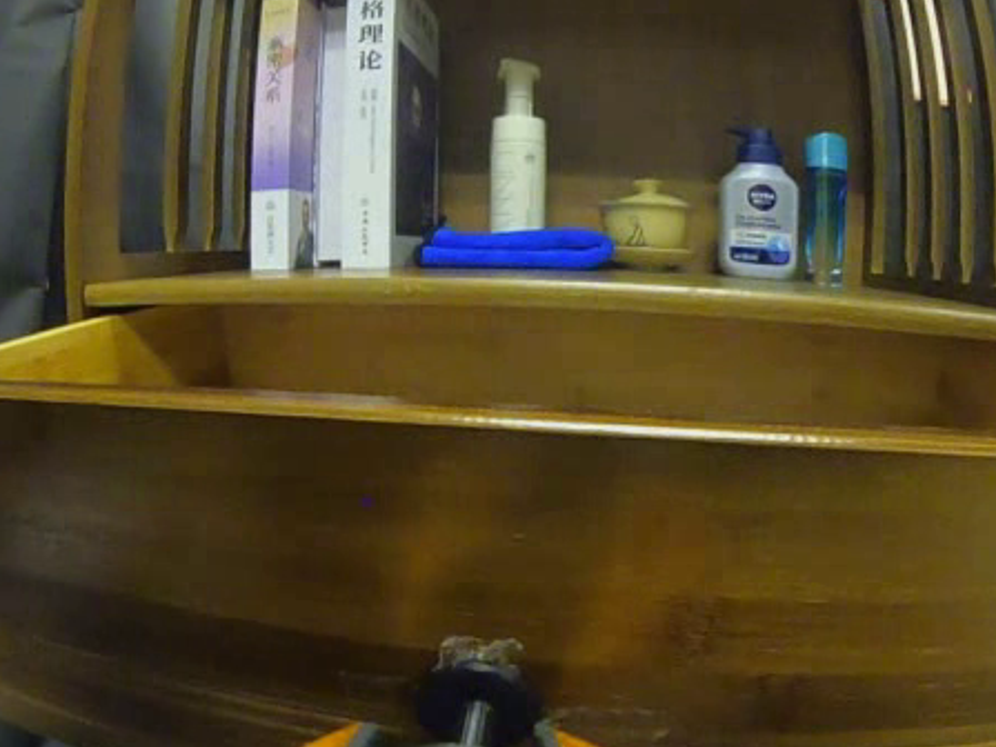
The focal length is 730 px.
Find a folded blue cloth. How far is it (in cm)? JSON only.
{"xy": [519, 250], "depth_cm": 49.0}
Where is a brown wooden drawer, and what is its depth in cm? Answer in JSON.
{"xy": [570, 581], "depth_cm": 15.4}
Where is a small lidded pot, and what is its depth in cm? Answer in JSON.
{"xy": [643, 225], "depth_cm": 52.8}
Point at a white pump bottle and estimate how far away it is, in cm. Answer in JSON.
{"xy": [519, 150], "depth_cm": 51.9}
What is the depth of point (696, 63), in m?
0.564
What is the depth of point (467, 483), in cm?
14.8
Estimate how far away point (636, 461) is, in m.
0.142
